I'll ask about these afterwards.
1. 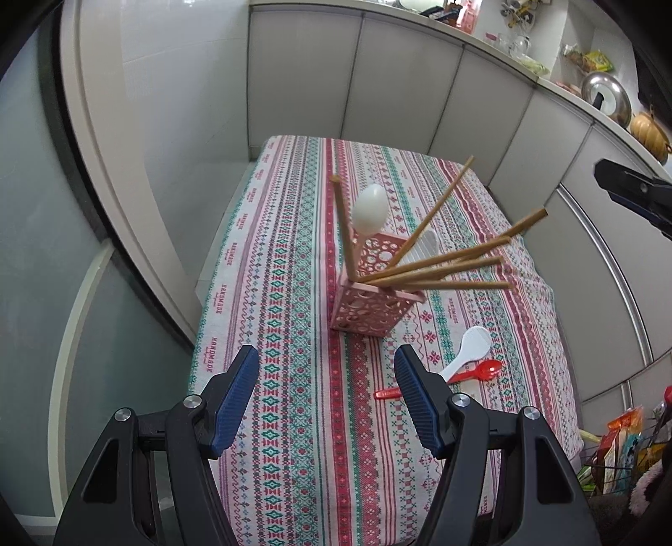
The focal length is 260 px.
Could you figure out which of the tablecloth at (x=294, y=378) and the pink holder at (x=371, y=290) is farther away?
tablecloth
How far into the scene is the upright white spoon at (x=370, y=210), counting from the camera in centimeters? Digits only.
24.1
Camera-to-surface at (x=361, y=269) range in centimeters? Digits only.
30.4
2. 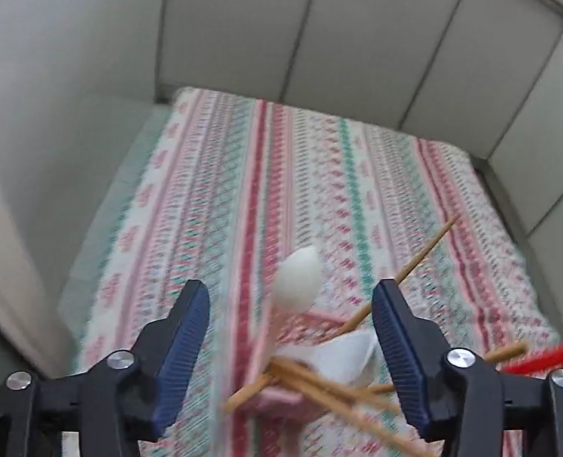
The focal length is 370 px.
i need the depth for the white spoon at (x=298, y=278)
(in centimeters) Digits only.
26.1
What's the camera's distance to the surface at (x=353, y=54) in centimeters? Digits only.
96.5
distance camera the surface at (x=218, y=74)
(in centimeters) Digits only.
103.2
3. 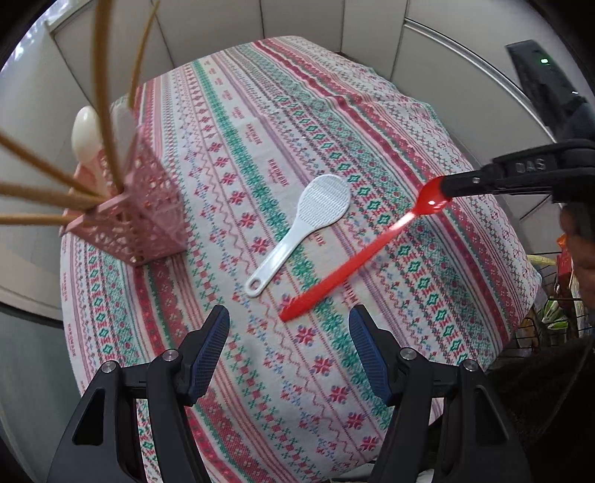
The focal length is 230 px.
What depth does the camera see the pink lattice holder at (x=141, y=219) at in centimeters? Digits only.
13.7
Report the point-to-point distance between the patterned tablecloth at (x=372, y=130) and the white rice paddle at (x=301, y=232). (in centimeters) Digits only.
17.7
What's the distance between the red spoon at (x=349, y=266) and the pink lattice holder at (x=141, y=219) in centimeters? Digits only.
16.3
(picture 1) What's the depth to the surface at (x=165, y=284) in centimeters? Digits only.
28.6
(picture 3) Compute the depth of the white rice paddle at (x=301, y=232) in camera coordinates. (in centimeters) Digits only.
20.2
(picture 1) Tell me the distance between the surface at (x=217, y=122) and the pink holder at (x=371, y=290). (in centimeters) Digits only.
73.4
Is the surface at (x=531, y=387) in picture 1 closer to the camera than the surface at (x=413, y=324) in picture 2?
Nope
